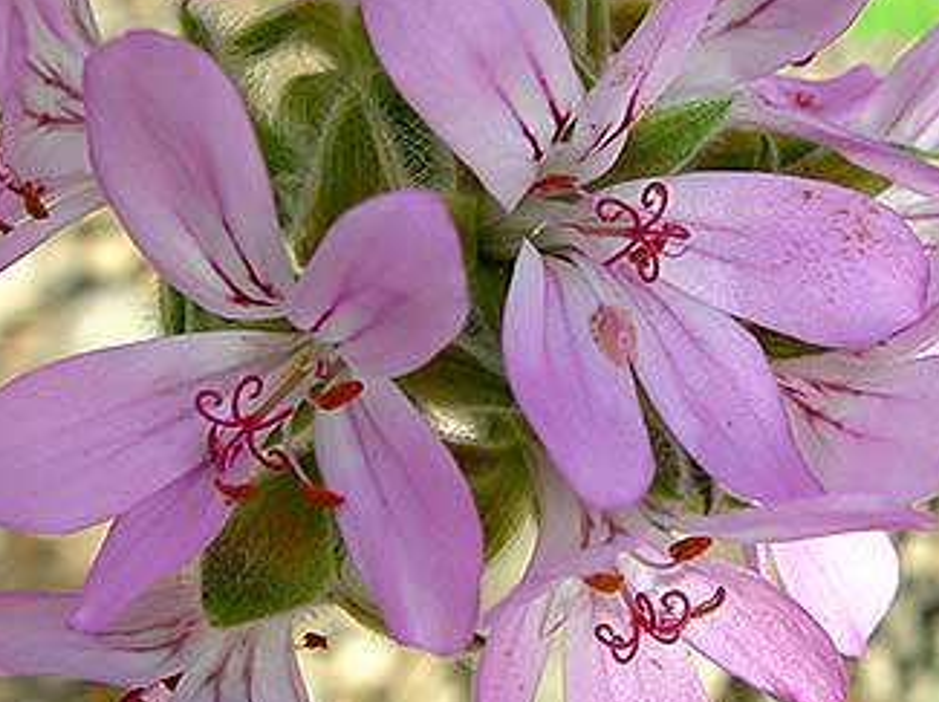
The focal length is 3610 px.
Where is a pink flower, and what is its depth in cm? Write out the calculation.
Location: (247, 374)
Endpoints: (102, 50), (414, 645)
Span in the image = sqrt((414 - 102)**2 + (645 - 50)**2) = 672 px
Real span ~ 2.8 cm
Distance = focal length * real span / span in the image = 3610 * 2.8 / 672 = 15.0 cm
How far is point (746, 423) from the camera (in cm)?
15.4
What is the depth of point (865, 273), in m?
0.156
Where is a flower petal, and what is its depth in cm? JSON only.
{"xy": [96, 429], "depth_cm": 15.4}
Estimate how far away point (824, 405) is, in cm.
16.3
